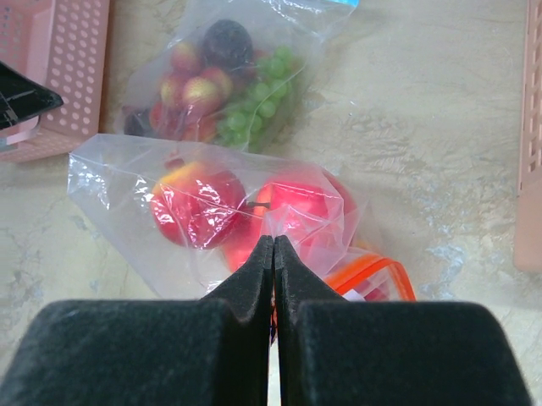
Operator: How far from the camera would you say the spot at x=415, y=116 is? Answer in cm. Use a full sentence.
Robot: The camera is separated from the spot at x=415, y=116 by 33.1 centimeters.
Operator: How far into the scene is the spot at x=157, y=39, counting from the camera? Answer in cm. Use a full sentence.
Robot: The z-distance from the camera to the spot at x=157, y=39 is 46.8 centimeters.
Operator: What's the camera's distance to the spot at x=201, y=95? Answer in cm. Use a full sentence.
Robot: In this image, the depth of the spot at x=201, y=95 is roughly 30.9 centimeters.
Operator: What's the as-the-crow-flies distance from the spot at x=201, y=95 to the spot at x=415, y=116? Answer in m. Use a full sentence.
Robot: The segment joining the spot at x=201, y=95 and the spot at x=415, y=116 has a length of 0.210 meters.
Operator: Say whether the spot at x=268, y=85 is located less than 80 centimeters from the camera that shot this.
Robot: Yes.
